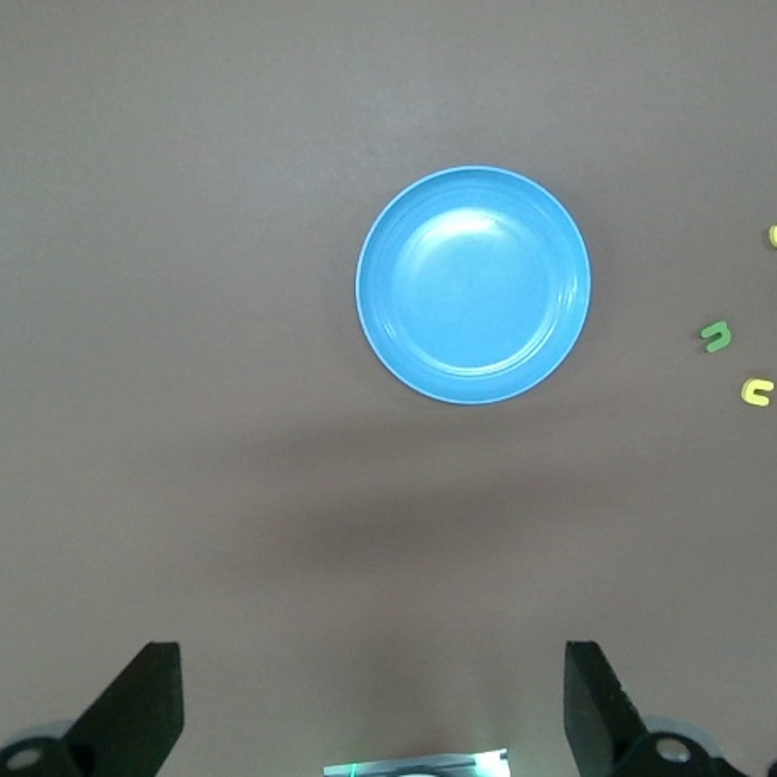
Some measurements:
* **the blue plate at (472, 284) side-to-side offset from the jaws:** right: 5.8cm
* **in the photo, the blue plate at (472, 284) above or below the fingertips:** above
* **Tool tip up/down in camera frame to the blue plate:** up
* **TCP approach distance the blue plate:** 41.2cm
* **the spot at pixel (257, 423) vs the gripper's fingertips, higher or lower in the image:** higher
